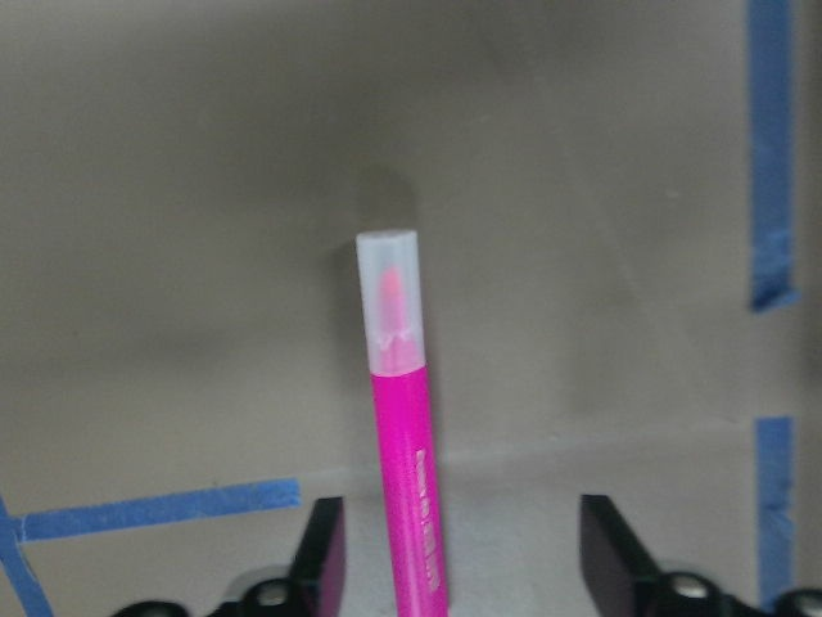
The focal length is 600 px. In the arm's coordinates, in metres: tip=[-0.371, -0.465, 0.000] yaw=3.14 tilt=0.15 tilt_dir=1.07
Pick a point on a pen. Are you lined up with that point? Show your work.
Pen: pixel (409, 489)
Spot straight below the gripper: (460, 488)
Gap right in the image ≈ -0.014 m
Gap up in the image ≈ 0.005 m
Image right, in the arm's axes = (cos(yaw), sin(yaw)) = (cos(3.14), sin(3.14)) = (-1.000, 0.002)
Image up, in the arm's axes = (-sin(yaw), cos(yaw)) = (-0.002, -1.000)
Move = gap right × image right + gap up × image up = -0.014 × (-1.000, 0.002) + 0.005 × (-0.002, -1.000) = (0.014, -0.005) m
Goal = tip + move = (-0.371, -0.465) + (0.014, -0.005) = (-0.357, -0.470) m
Distance to move = √(0.014² + (-0.005)²) = 0.015 m
Lined up (within 0.02 m)? 0.015 < 0.02, so yes
